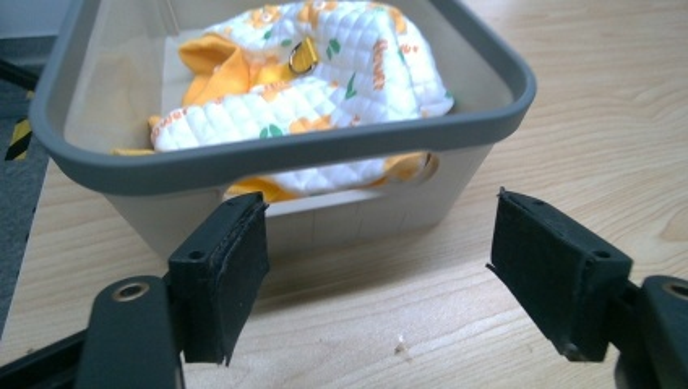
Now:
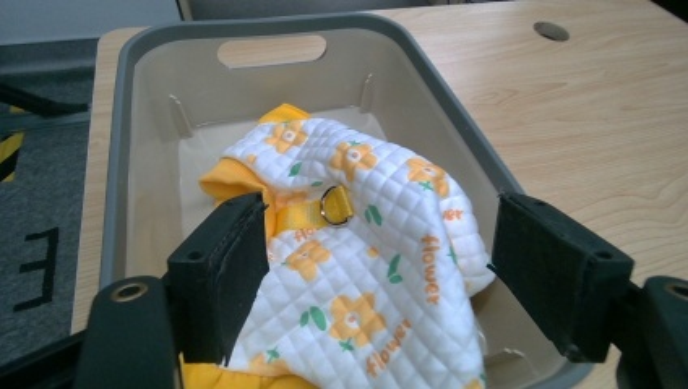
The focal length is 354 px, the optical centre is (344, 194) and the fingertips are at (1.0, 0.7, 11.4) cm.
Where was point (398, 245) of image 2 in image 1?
[353, 64]
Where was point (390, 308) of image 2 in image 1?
[343, 117]
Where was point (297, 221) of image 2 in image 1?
[268, 78]
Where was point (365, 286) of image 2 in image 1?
[324, 109]
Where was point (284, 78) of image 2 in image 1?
out of view
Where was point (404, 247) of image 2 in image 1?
[359, 62]
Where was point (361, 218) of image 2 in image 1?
[324, 60]
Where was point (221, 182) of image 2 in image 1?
[198, 46]
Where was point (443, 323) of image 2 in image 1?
[386, 101]
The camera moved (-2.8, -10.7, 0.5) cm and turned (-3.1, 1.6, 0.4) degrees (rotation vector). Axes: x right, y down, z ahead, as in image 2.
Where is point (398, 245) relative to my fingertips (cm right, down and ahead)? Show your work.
Match in image 1: (353, 64)
Lens distortion: small
With the camera's turn undone = (353, 64) rotated by (3.1, -1.6, -0.4) degrees = (342, 42)
Parallax in y = 42 - 245 = -203 px
Pixels from centre = 42 - 194 = -152 px
Depth = (focal length * move down - pixels from centre * move ahead) / parallax = (354 * (-10.7) - (-152) * 0.5) / (-203) = (-3787.8 - (-76)) / (-203) = -3711.8 / (-203) = 18.3 cm
Right of the camera = (x - centre x) * depth / focal length = (398 - 344) * 18.3 / 354 = 2.8 cm
Down from the camera = (y - centre y) * depth / focal length = (245 - 194) * 18.3 / 354 = 2.6 cm
From the fingertips = (right, down, depth) - fingertips = (2.8, 2.6, 18.3) - (1.0, 0.7, 11.4) = (1.8, 1.9, 6.9) cm
Between the fingers? no
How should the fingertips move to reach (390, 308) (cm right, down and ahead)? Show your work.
Match in image 1: (343, 117)
Lens distortion: small
With the camera's turn undone = (343, 117) rotated by (3.1, -1.6, -0.4) degrees = (332, 97)
Parallax in y = 97 - 308 = -211 px
Pixels from centre = 97 - 194 = -97 px
Depth = (focal length * move down - pixels from centre * move ahead) / parallax = (354 * (-10.7) - (-97) * 0.5) / (-211) = (-3787.8 - (-48.5)) / (-211) = -3739.3 / (-211) = 17.7 cm
Right of the camera = (x - centre x) * depth / focal length = (390 - 344) * 17.7 / 354 = 2.3 cm
Down from the camera = (y - centre y) * depth / focal length = (308 - 194) * 17.7 / 354 = 5.7 cm
From the fingertips = (right, down, depth) - fingertips = (2.3, 5.7, 17.7) - (1.0, 0.7, 11.4) = (1.3, 5.0, 6.3) cm
Between the fingers? no
